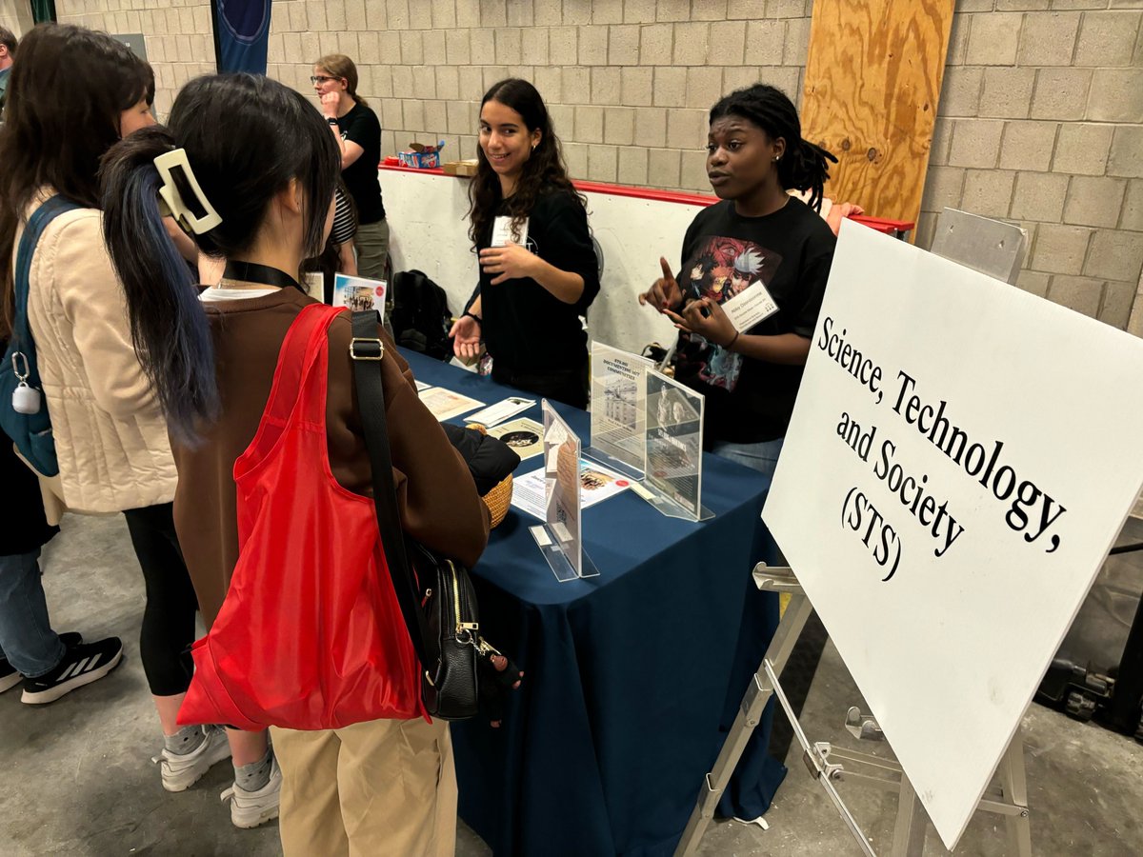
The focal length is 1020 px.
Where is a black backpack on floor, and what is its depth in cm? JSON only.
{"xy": [419, 314], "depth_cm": 401.6}
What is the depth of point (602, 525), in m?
1.73
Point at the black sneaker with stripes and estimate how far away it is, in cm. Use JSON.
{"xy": [74, 670], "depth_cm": 236.1}
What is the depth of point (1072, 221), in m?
2.76
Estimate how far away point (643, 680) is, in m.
1.70
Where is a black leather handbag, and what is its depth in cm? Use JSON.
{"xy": [418, 566], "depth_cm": 136.5}
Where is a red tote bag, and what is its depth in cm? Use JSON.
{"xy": [302, 578], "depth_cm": 126.6}
